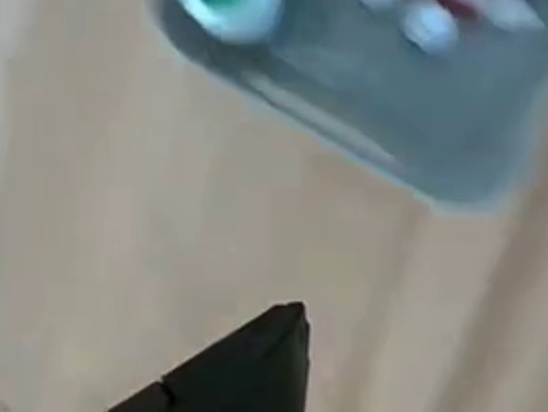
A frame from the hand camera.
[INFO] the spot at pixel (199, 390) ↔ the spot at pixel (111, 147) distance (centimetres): 25.3
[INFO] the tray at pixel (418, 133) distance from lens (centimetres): 28.7
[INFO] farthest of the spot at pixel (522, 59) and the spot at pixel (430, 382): spot at pixel (430, 382)
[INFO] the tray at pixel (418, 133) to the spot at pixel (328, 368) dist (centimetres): 12.5
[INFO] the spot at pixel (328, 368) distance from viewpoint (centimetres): 32.5
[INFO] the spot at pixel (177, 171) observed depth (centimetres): 31.4
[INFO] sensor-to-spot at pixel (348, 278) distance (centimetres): 31.1
